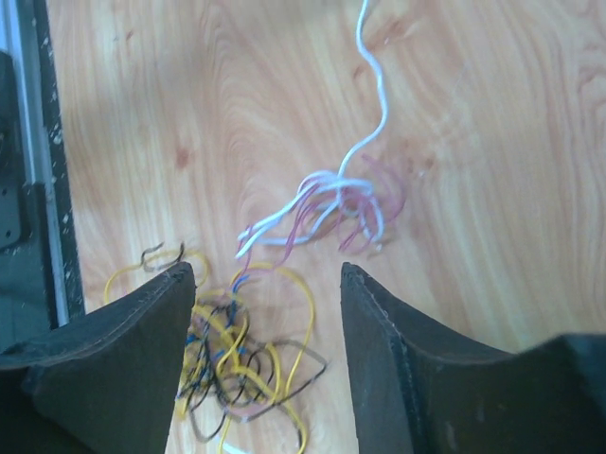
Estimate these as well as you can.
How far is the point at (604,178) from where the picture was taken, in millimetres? about 219 millimetres
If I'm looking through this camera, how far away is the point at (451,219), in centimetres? about 24 centimetres
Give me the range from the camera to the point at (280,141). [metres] about 0.28 metres
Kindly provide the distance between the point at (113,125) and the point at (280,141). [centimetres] about 16 centimetres
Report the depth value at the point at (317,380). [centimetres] about 25 centimetres
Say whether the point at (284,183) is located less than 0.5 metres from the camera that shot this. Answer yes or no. yes
